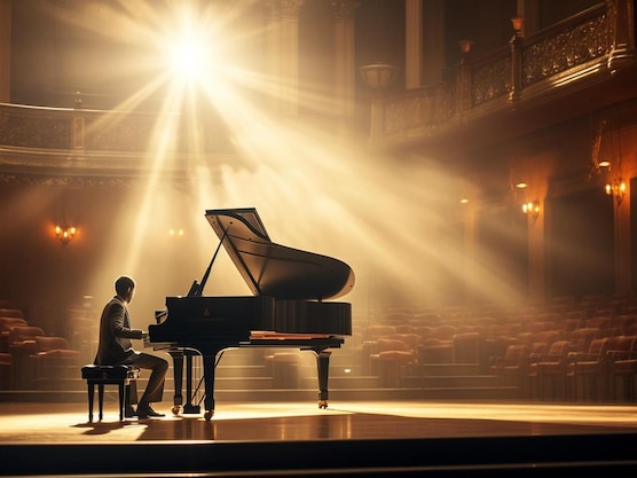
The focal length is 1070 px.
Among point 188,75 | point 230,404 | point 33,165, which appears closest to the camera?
point 230,404

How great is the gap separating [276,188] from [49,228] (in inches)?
147

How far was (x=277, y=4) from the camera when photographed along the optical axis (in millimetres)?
18898

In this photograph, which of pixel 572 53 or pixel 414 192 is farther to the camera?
pixel 414 192

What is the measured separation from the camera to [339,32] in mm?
19210

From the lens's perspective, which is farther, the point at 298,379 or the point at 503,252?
the point at 503,252

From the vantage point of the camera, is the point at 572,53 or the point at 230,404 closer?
the point at 230,404

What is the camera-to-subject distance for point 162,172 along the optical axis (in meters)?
16.9

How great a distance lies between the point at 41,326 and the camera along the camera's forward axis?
15197 millimetres

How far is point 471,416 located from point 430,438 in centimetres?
226

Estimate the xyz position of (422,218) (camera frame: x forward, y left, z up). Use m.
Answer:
(18.07, -1.74, 0.35)

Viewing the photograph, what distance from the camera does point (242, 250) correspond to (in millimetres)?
7228

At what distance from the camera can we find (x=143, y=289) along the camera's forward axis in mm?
18242

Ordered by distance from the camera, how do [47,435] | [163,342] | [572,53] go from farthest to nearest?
[572,53], [163,342], [47,435]

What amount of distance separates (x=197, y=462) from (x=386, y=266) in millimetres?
13481

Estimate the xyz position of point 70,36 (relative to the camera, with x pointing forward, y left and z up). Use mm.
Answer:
(18567, 4299, 3515)

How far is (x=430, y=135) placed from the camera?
15782 millimetres

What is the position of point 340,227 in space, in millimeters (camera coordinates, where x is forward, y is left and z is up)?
(18226, -379, 194)

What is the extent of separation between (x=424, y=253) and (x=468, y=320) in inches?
157

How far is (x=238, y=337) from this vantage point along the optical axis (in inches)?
269

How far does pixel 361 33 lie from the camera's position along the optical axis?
19450mm

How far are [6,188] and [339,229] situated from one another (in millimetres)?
5504

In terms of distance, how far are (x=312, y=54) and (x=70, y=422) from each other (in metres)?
13.2
